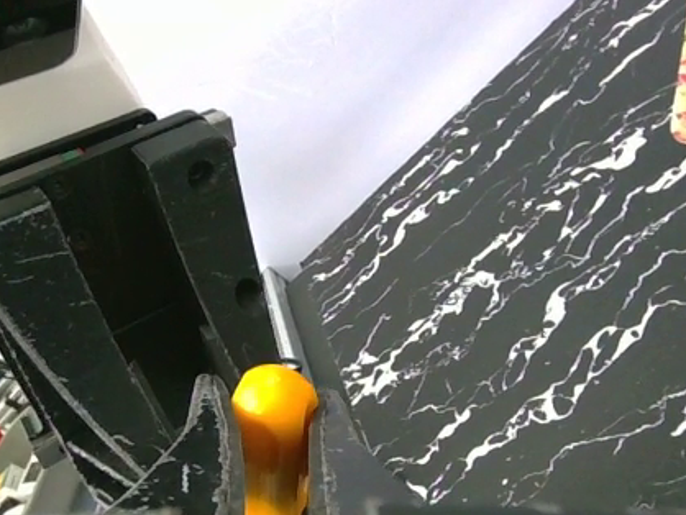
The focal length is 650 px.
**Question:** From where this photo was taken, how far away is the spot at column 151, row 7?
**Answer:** Estimated at 638 millimeters.

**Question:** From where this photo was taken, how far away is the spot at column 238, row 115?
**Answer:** Estimated at 706 millimeters.

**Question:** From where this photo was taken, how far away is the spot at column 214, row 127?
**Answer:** Estimated at 157 millimeters.

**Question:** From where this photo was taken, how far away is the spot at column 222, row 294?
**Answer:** Estimated at 159 millimeters.

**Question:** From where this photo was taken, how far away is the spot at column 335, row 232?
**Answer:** Estimated at 755 millimeters.

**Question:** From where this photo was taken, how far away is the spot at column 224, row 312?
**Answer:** Estimated at 159 millimeters.

